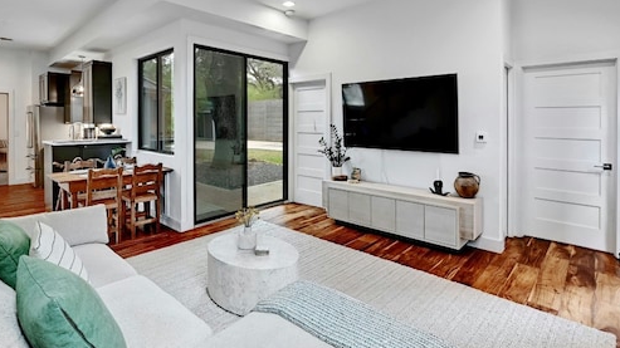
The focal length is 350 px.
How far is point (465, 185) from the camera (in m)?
3.62
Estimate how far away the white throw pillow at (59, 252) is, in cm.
167.1
